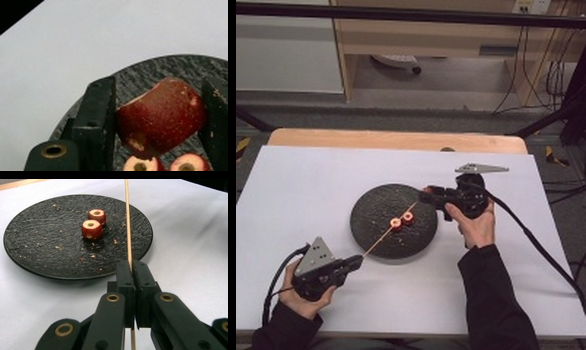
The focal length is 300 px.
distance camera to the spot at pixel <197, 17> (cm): 35
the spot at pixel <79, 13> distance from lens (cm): 47
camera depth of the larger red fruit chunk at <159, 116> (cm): 9
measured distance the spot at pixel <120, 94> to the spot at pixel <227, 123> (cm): 22
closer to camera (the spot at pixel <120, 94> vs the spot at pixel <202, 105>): spot at pixel <202, 105>
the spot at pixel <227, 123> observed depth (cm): 8
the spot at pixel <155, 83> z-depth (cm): 28
